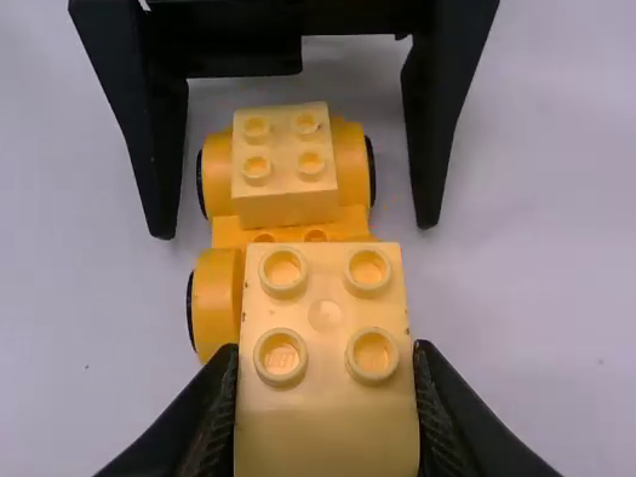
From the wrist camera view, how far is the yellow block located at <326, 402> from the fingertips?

About 11 millimeters.

